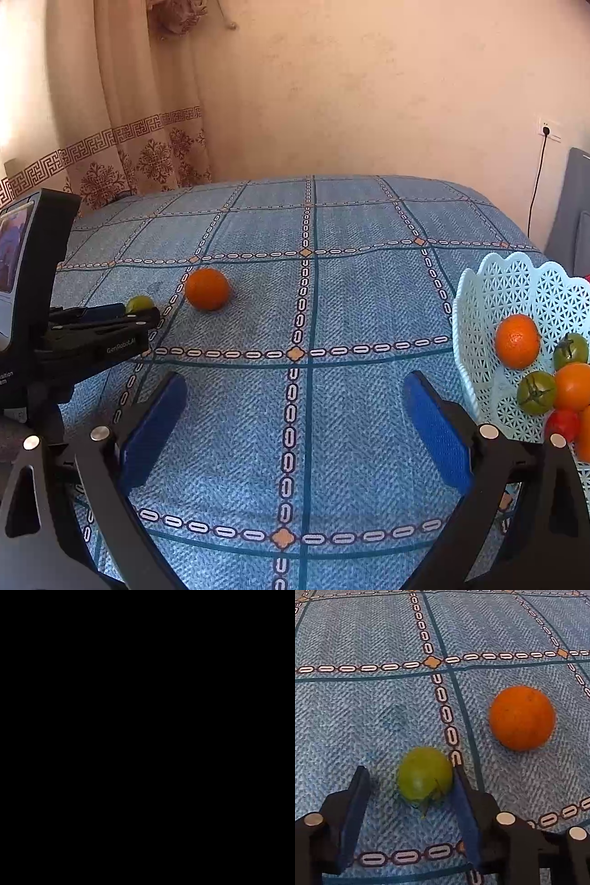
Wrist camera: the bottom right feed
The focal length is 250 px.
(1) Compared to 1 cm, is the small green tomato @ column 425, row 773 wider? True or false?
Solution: True
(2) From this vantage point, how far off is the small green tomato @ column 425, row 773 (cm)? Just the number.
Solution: 11
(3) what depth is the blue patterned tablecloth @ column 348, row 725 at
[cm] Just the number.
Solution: 15
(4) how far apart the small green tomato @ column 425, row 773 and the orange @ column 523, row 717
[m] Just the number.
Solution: 0.06
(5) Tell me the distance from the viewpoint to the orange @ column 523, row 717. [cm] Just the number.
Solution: 12
